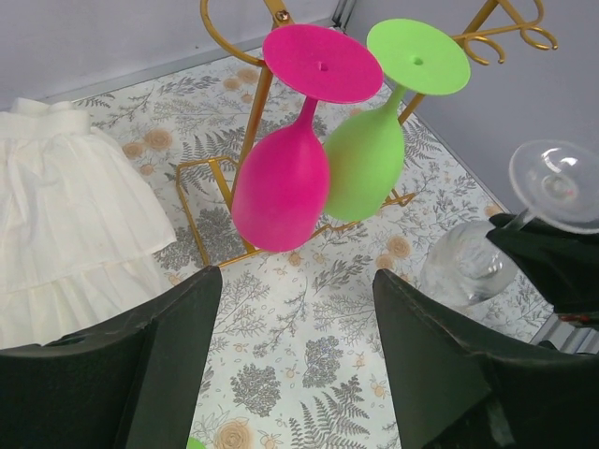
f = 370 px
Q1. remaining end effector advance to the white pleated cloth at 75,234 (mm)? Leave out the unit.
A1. 180

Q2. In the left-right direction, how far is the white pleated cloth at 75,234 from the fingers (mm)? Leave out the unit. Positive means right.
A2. -256

